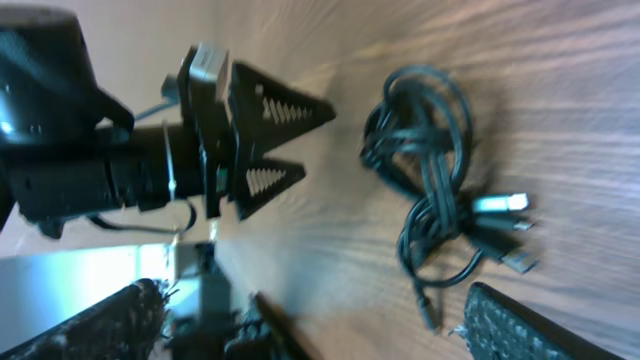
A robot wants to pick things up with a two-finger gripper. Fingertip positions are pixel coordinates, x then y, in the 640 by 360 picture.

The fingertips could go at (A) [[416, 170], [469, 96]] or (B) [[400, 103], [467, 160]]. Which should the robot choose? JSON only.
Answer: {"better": "A", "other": "slips"}

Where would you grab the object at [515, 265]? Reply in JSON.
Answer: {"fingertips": [[410, 174], [469, 87]]}

